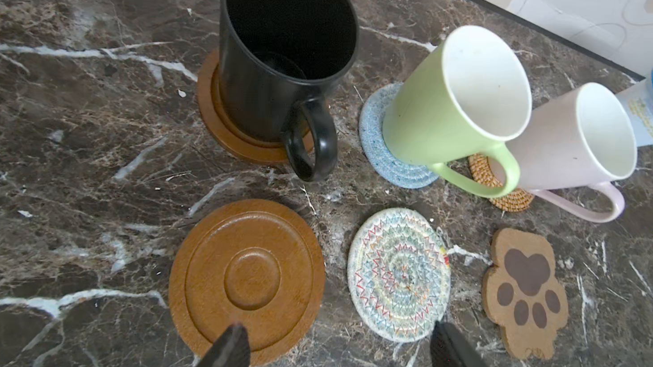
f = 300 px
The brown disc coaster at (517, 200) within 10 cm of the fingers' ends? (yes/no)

No.

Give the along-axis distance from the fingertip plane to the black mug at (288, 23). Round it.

Approximately 18 cm.

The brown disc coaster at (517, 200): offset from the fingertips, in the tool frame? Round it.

Shift 20 cm to the right, 10 cm down and 23 cm forward.

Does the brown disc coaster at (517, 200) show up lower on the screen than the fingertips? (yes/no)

No.

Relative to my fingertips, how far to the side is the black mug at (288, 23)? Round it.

Estimate: 4 cm to the left.

